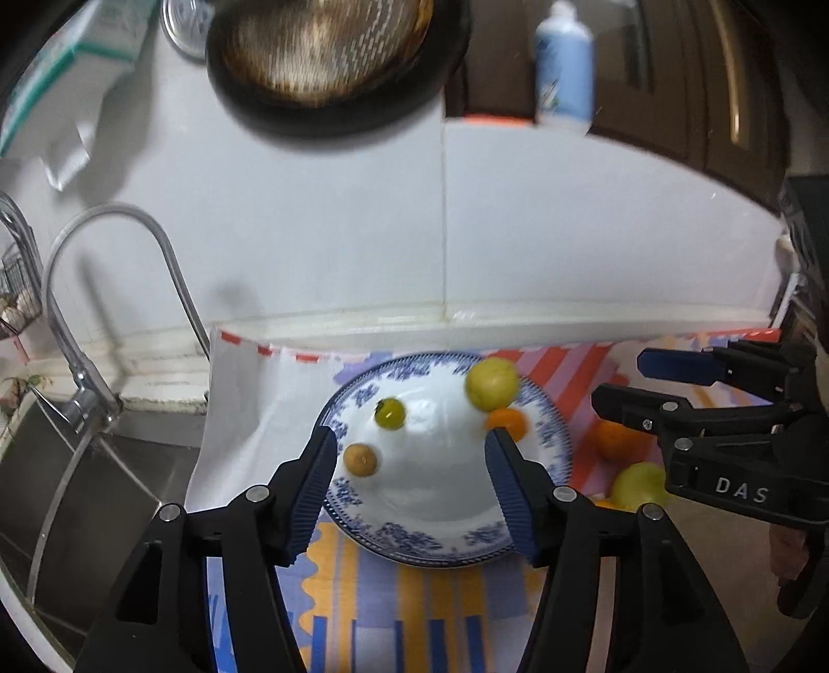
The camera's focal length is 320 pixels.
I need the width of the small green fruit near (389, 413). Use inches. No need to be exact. 1 in or so.
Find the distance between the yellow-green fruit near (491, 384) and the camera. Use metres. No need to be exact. It's roughly 0.26 m from the lens.
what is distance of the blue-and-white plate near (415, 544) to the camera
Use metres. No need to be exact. I'd say 0.18 m.
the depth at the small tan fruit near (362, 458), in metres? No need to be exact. Depth: 0.23 m.
